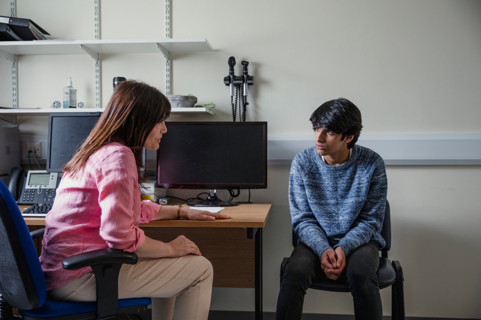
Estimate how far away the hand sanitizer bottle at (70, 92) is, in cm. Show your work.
Edge pixels: (69, 77), (69, 108)
Actual size ~ 18.0 cm
Apparent size = 108 - 77 = 31 px
Focal length ~ 410 px
Depth = focal length * actual size / apparent size = 410 * 18.0 / 31 = 238.1 cm
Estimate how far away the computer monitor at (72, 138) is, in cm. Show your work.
Edge pixels: (61, 112), (61, 172)
Actual size ~ 32.5 cm
Apparent size = 172 - 112 = 60 px
Depth = focal length * actual size / apparent size = 410 * 32.5 / 60 = 222.1 cm
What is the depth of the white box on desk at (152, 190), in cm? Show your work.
Edge pixels: (140, 191), (166, 191)
Actual size ~ 13.6 cm
Apparent size = 166 - 140 = 26 px
Depth = focal length * actual size / apparent size = 410 * 13.6 / 26 = 214.5 cm
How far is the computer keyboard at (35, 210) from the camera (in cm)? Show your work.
Edge pixels: (21, 214), (53, 204)
Actual size ~ 15.1 cm
Apparent size = sqrt((53 - 21)**2 + (214 - 204)**2) = 34 px
Depth = focal length * actual size / apparent size = 410 * 15.1 / 34 = 182.1 cm
